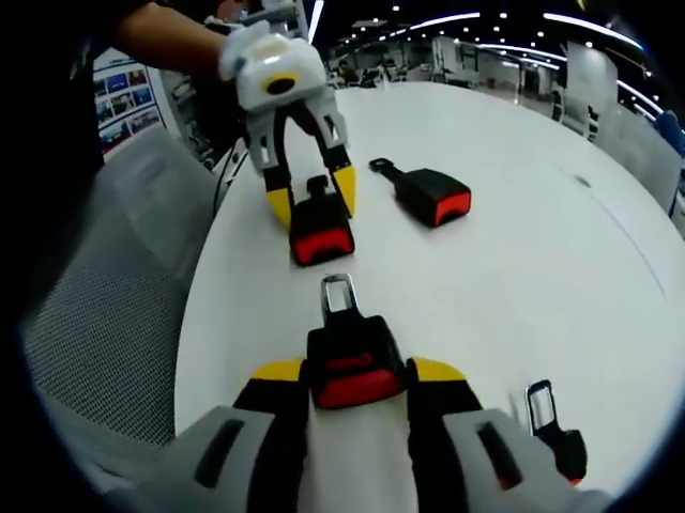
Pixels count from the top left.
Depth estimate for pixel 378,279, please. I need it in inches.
Maybe 6.6 in.
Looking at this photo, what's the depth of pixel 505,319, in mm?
Estimated at 125 mm.
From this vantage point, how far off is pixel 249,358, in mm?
Estimated at 138 mm.
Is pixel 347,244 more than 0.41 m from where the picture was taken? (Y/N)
N
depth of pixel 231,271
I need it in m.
It's roughly 0.199 m from the lens.
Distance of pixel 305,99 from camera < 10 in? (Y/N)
Y
